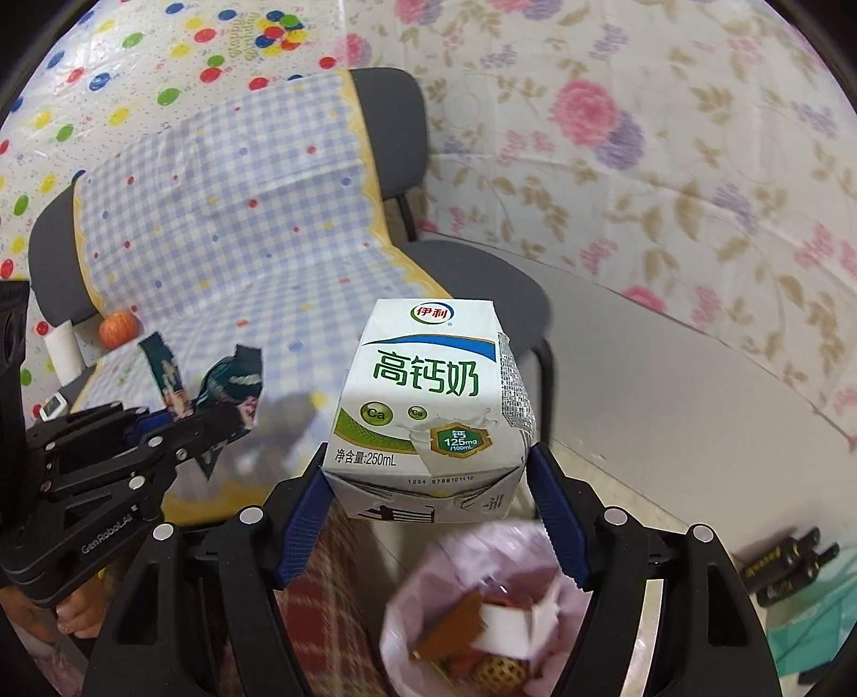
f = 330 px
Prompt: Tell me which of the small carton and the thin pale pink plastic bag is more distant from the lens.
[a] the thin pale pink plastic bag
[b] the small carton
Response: [a]

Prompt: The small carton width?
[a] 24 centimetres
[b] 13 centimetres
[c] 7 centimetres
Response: [c]

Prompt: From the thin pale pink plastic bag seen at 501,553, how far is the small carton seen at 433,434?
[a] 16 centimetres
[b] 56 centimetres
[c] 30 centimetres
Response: [c]

